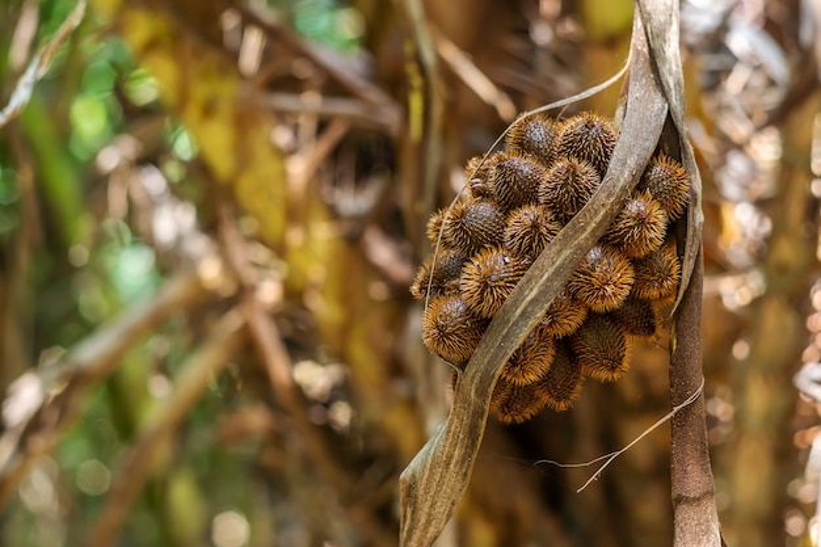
So how far away from us is the spiky brown fruit located at (451, 328) in this picture? Reply in plain English.

The spiky brown fruit located at (451, 328) has a depth from the camera of 99.3 cm.

I want to know how far the dried leaf sheath located at (522, 316) is from the camera. Reply in plain English.

The dried leaf sheath located at (522, 316) is at a depth of 95.0 cm.

How far does point (540, 367) lie from the point of view of this shot? Reply in plain English.

In this image, the depth of point (540, 367) is roughly 99.4 cm.

Camera-to-point (611, 265) range? Reply in plain English.

In camera coordinates, point (611, 265) has a depth of 98.6 cm.

Range to point (584, 227)? Reply in plain English.

From where the picture was taken, point (584, 227) is about 96.7 cm away.

At what distance from the camera does the hanging fruit bunch appear? Reply in plain English.

The hanging fruit bunch lies at roughly 99.9 cm from the camera.

depth from camera for point (594, 356)
Reply in plain English.

Point (594, 356) lies at roughly 100.7 cm from the camera.

